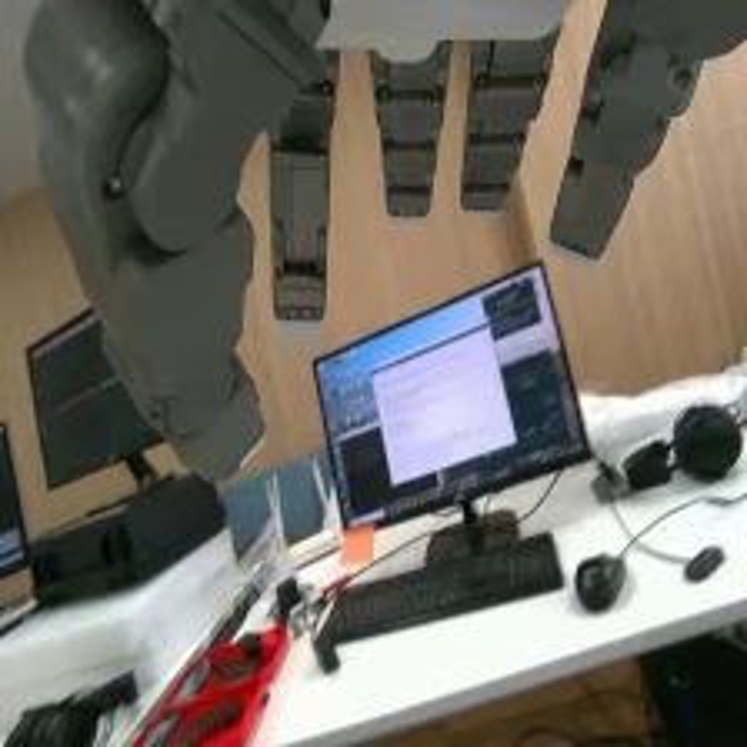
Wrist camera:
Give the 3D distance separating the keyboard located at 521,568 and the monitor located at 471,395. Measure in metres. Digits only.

0.286

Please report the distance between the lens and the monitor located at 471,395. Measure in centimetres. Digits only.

95.2

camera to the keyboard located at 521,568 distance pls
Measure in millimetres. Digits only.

768

